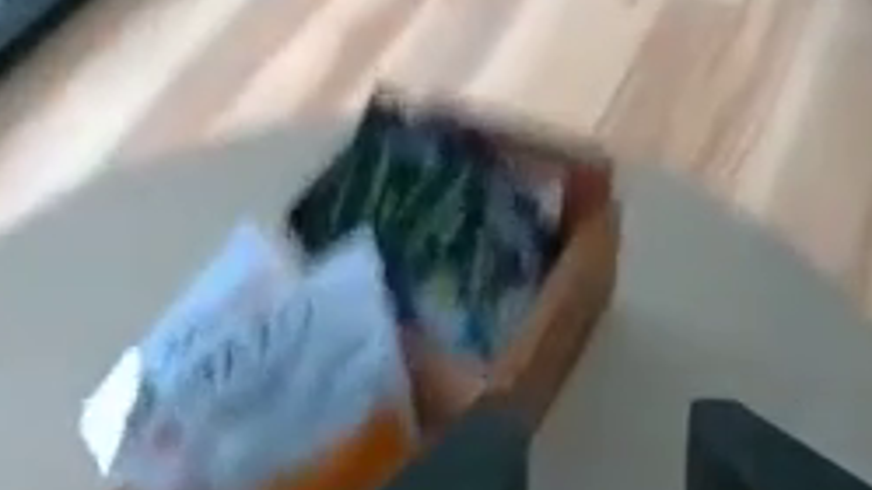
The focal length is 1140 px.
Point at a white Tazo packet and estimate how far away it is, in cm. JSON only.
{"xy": [260, 372], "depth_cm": 29.1}
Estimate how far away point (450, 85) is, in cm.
49.1
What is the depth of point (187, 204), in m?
0.438
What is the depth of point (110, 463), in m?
0.276
